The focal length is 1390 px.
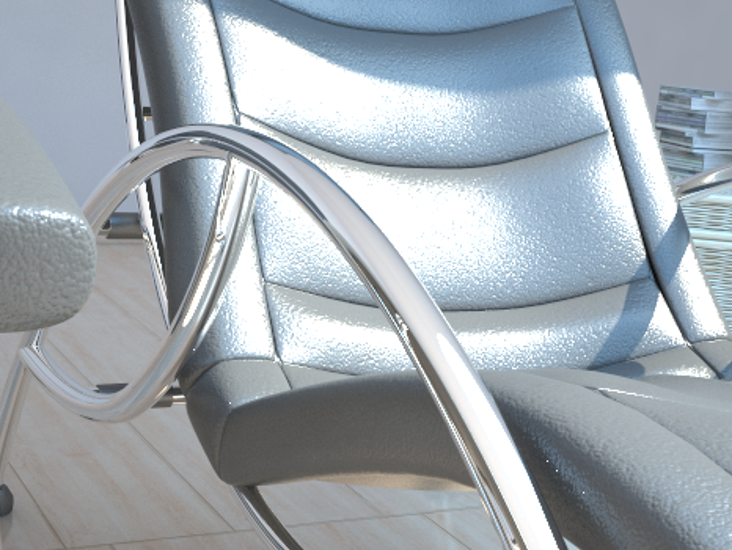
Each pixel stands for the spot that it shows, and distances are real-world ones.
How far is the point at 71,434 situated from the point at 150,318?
3.05ft

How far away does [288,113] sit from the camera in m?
1.60

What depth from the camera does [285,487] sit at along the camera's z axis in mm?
2301

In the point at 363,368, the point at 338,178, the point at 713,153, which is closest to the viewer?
the point at 363,368

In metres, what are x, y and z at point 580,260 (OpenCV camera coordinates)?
(0.26, -0.02, 1.69)

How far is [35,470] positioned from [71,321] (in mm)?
1043

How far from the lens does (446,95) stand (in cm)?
174

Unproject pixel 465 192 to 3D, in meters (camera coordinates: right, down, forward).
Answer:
(0.12, -0.10, 1.69)

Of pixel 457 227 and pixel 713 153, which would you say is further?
pixel 713 153

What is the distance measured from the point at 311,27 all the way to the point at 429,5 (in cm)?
19

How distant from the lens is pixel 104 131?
4244mm

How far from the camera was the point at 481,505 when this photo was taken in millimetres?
2292

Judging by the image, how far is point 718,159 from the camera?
276 centimetres

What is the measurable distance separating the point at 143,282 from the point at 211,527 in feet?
5.82

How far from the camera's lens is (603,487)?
0.79 metres

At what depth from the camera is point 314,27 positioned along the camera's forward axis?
1.69 meters

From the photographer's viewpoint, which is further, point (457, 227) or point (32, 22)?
point (32, 22)

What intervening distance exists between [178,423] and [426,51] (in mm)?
1086

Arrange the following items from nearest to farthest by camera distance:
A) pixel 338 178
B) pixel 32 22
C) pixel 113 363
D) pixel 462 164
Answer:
pixel 338 178 < pixel 462 164 < pixel 113 363 < pixel 32 22

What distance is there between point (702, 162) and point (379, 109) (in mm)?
1244

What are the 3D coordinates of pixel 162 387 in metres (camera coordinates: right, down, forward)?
(-0.20, 0.11, 1.38)

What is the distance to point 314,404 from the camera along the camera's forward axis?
1.13m

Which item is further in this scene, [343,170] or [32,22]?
[32,22]
